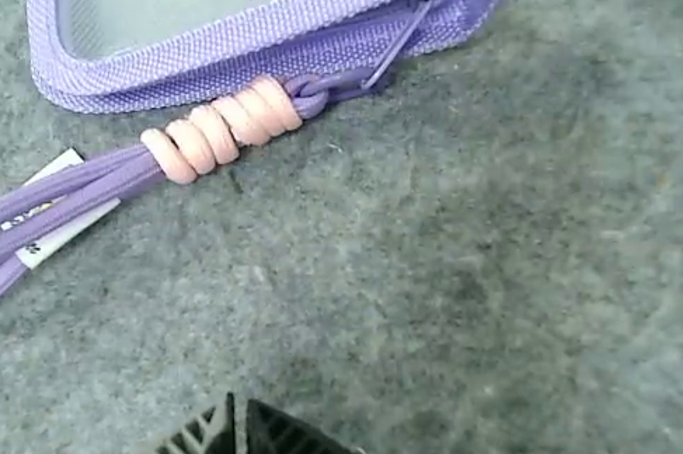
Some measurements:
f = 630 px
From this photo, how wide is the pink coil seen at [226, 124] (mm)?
15 mm
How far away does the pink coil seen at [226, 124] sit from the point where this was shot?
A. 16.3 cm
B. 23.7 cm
A
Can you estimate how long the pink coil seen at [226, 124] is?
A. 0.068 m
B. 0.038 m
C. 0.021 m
B
